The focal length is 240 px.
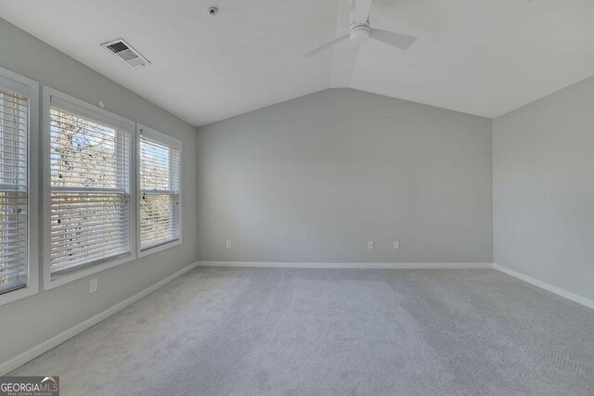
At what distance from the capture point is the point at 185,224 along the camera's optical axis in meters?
3.86

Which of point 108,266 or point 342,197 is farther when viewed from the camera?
point 342,197

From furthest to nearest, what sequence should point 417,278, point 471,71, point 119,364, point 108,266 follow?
point 417,278 > point 471,71 > point 108,266 > point 119,364

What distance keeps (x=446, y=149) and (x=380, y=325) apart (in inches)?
124

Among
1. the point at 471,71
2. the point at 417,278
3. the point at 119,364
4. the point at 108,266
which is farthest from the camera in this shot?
the point at 417,278

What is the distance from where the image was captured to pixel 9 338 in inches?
65.1

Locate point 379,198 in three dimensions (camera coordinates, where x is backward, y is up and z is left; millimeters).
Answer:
(-4059, -16, -1375)

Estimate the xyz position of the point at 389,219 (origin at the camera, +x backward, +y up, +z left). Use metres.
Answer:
(-4.06, -0.36, -1.55)

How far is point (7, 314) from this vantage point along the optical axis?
1.65 meters

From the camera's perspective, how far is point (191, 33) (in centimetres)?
216

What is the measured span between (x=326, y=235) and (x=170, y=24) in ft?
10.8

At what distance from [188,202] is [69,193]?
1920 mm

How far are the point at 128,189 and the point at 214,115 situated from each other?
6.02 feet

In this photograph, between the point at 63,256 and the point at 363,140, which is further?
the point at 363,140

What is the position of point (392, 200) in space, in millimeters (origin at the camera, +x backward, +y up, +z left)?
(-4051, -47, -1589)

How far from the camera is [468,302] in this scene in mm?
2723

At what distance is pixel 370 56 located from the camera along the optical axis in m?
3.01

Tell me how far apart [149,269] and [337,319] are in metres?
2.35

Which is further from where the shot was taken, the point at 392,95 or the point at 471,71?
the point at 392,95

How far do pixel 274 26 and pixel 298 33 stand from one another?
0.30 meters

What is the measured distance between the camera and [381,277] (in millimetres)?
3572

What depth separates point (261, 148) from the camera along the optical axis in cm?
414

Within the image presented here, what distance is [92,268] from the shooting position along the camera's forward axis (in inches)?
88.8
